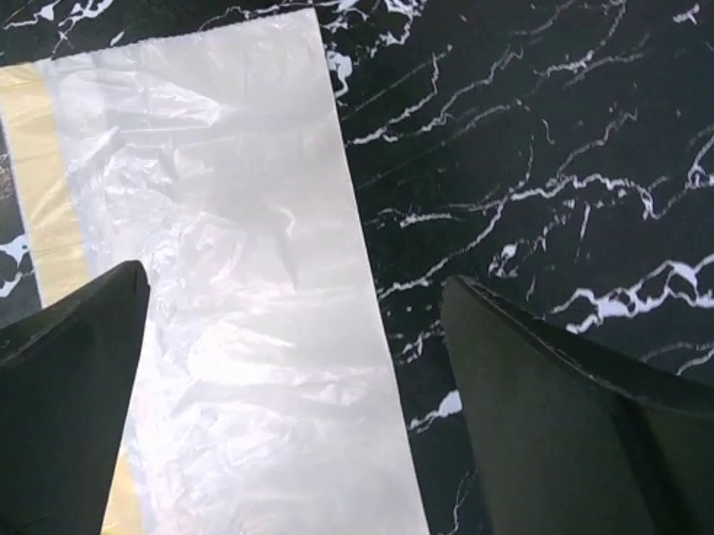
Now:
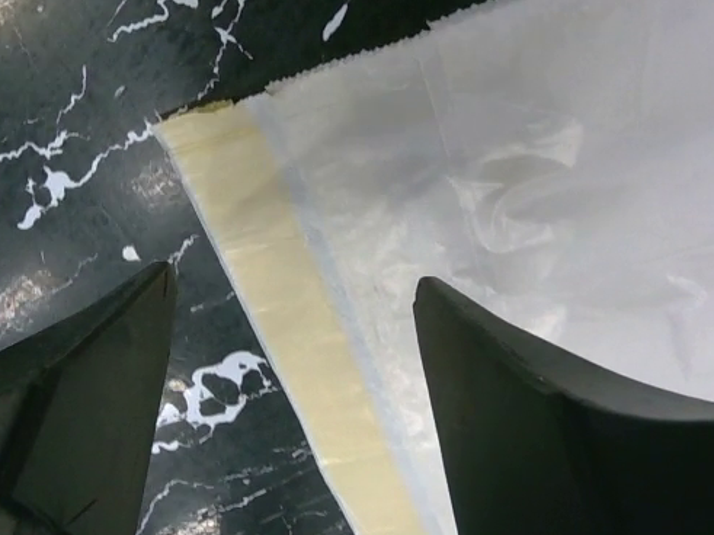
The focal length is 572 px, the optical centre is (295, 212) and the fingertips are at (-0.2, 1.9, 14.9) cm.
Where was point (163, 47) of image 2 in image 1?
[31, 36]
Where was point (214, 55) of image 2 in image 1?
[55, 44]
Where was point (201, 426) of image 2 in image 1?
out of view
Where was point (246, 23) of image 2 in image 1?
[74, 32]
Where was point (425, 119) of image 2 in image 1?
[141, 90]
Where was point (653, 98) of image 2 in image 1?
[252, 94]
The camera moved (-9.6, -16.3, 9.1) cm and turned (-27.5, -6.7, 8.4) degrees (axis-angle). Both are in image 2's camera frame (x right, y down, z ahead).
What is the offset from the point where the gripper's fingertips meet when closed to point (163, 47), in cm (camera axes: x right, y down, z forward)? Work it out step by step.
Match in image 1: (31, 36)
Lens distortion: small
Without the rotation = (31, 36) rotated by (27.5, 6.7, -8.4) degrees = (-7, -272)
Parallax in y = -272 - 47 = -319 px
Pixels from centre = -272 - 212 = -484 px
Depth = (focal length * move down - pixels from centre * move ahead) / parallax = (572 * (-16.3) - (-484) * 9.1) / (-319) = (-9323.6 - (-4404.4)) / (-319) = -4919.2 / (-319) = 15.4 cm
Right of the camera = (x - centre x) * depth / focal length = (163 - 295) * 15.4 / 572 = -3.6 cm
Down from the camera = (y - centre y) * depth / focal length = (47 - 212) * 15.4 / 572 = -4.4 cm
From the fingertips = (right, down, depth) - fingertips = (-3.6, -4.4, 15.4) - (-0.2, 1.9, 14.9) = (-3.4, -6.3, 0.5) cm
Between the fingers? no
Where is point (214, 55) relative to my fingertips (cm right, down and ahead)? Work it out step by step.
Match in image 1: (55, 44)
Lens distortion: small
Without the rotation = (55, 44) rotated by (27.5, 6.7, -8.4) degrees = (24, -267)
Parallax in y = -267 - 55 = -322 px
Pixels from centre = -267 - 212 = -479 px
Depth = (focal length * move down - pixels from centre * move ahead) / parallax = (572 * (-16.3) - (-479) * 9.1) / (-322) = (-9323.6 - (-4358.9)) / (-322) = -4964.7 / (-322) = 15.4 cm
Right of the camera = (x - centre x) * depth / focal length = (214 - 295) * 15.4 / 572 = -2.2 cm
Down from the camera = (y - centre y) * depth / focal length = (55 - 212) * 15.4 / 572 = -4.2 cm
From the fingertips = (right, down, depth) - fingertips = (-2.2, -4.2, 15.4) - (-0.2, 1.9, 14.9) = (-2.0, -6.1, 0.5) cm
Between the fingers? no
